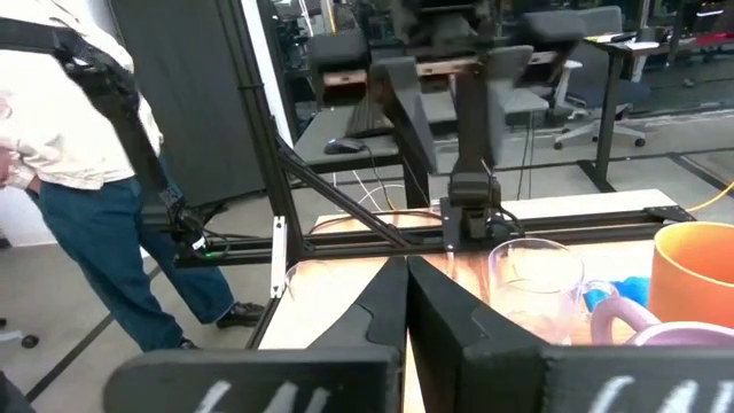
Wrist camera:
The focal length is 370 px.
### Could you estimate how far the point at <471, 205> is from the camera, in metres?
0.661

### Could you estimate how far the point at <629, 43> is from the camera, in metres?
2.021

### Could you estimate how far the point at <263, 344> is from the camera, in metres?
0.574

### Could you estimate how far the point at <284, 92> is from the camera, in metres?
3.516

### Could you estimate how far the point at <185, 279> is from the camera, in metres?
1.530

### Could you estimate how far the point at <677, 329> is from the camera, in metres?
0.199

